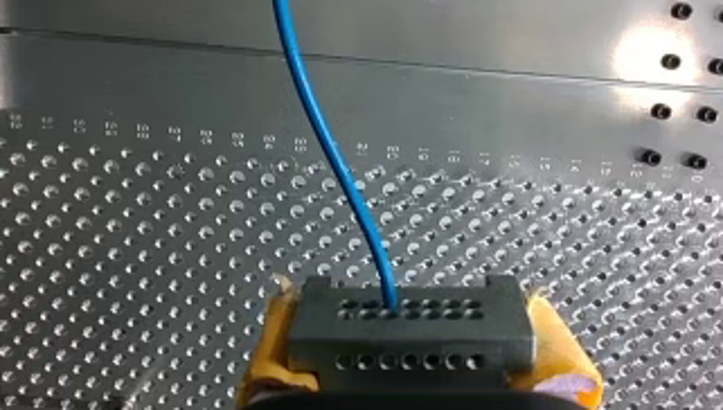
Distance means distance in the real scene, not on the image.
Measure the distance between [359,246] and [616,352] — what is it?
19.9 cm

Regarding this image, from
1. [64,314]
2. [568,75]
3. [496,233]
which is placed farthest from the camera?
[64,314]

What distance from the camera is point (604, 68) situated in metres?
0.419

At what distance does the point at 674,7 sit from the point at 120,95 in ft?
1.132

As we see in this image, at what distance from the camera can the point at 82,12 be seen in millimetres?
425

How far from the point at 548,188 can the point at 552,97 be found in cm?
5.9

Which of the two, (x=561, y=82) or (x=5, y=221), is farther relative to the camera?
(x=5, y=221)

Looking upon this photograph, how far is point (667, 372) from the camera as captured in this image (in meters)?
0.475

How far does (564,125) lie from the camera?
0.429 m

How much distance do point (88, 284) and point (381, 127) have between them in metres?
0.228

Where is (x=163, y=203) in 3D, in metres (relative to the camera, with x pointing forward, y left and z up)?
(0.456, 0.130, 0.001)

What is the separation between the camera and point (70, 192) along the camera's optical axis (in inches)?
18.01

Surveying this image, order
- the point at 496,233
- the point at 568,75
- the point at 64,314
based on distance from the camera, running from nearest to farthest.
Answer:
the point at 568,75
the point at 496,233
the point at 64,314

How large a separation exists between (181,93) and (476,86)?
0.185m

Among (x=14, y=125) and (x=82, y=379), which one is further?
(x=82, y=379)

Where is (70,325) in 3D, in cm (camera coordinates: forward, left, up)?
(48.4, 20.2, -8.4)

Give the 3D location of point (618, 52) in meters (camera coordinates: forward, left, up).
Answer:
(0.415, -0.159, 0.094)

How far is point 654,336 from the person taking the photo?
0.468 metres

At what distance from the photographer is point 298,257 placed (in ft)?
1.519

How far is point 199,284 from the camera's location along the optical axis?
1.548 feet

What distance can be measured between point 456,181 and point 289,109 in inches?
4.61

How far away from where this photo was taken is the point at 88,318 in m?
0.482

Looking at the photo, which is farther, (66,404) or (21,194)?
(66,404)
